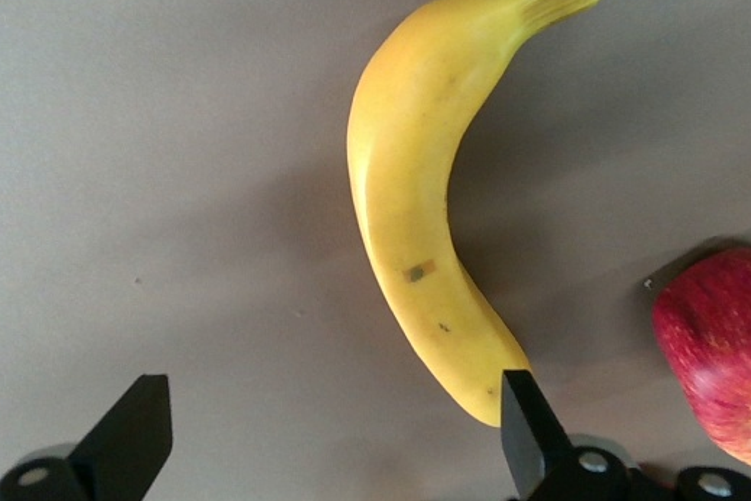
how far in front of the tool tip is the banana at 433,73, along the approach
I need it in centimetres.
0.6

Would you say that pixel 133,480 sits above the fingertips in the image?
No.

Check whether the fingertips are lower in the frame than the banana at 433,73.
Yes.

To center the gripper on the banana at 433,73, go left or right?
right

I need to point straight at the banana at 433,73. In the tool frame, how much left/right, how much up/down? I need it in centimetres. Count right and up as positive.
(2.7, 9.1)

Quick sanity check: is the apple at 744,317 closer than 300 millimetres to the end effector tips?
Yes.

